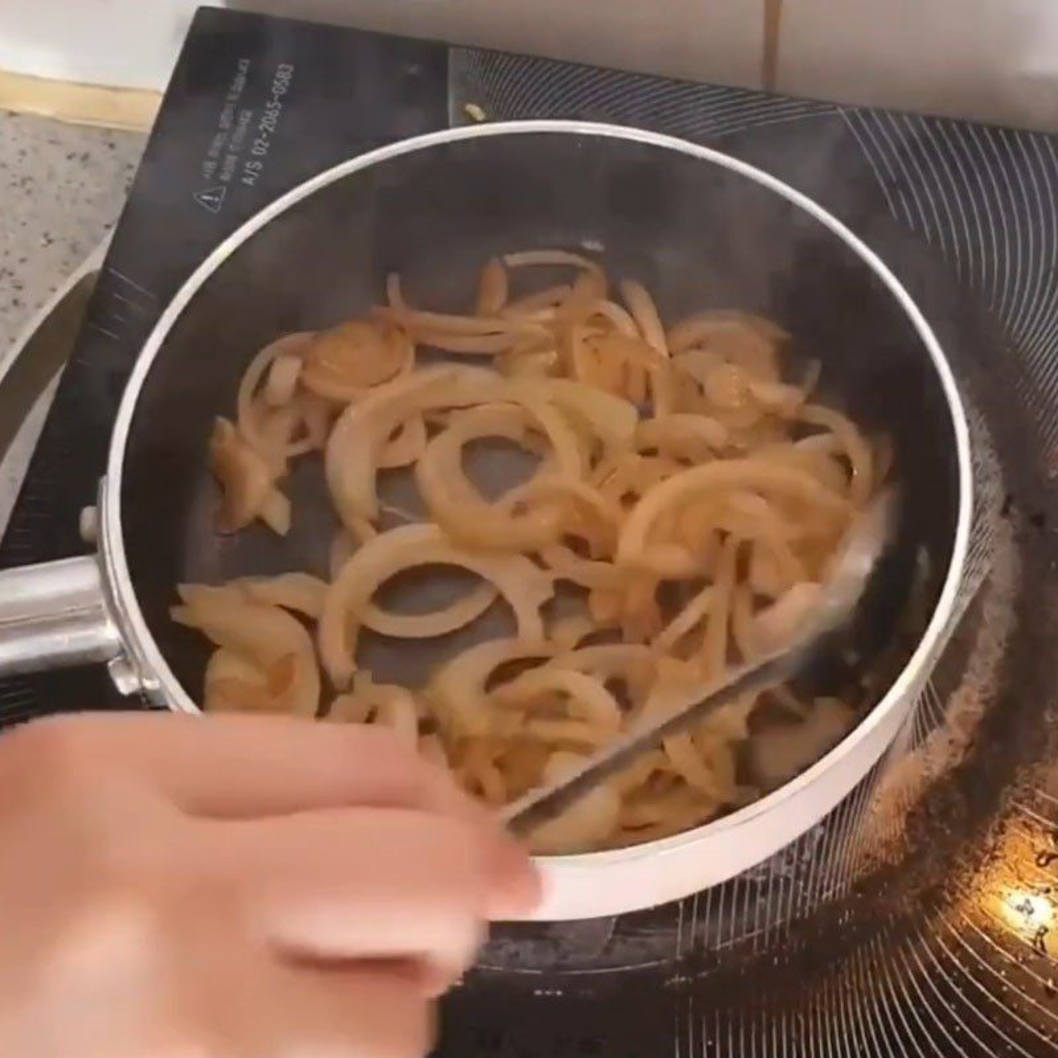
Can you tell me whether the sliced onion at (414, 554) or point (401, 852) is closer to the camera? Point (401, 852).
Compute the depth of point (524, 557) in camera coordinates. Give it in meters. Roughly 0.724 meters.
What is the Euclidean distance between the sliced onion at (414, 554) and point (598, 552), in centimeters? Roughly 5.5 centimeters.
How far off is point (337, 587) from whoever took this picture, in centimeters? Roughly 71.8 centimeters.
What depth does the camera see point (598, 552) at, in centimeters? Roughly 72.4 centimeters.
